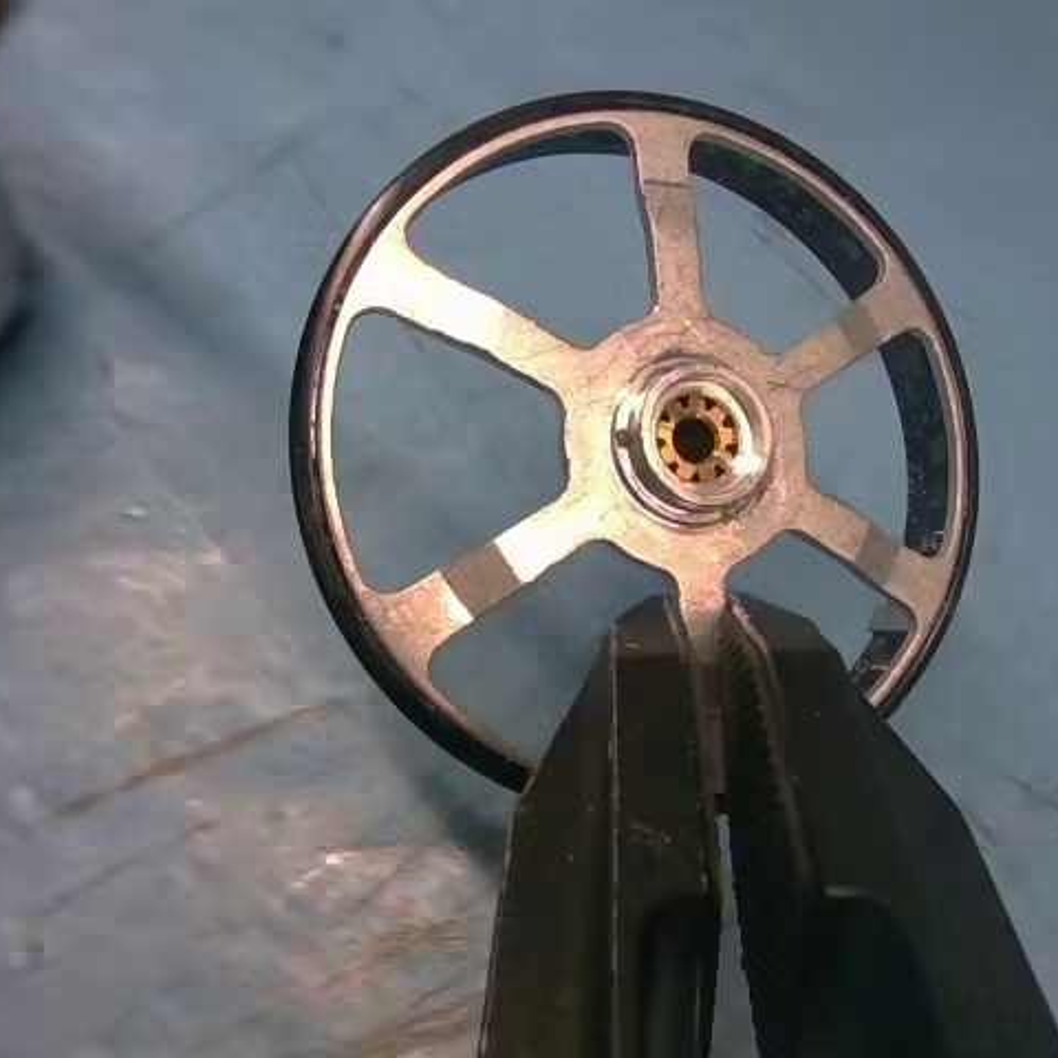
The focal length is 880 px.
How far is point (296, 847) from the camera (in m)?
0.12
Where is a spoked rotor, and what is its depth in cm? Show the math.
Pixel: (684, 417)
Edge pixels: (296, 492), (957, 356)
Span in the image = sqrt((957 - 296)^2 + (492 - 356)^2) = 675 px
Actual span: about 8.1 cm
Distance from the camera = focal length * actual span / span in the image = 880 * 8.1 / 675 = 10.6 cm
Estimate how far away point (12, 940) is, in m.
0.11
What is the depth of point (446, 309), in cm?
9.7
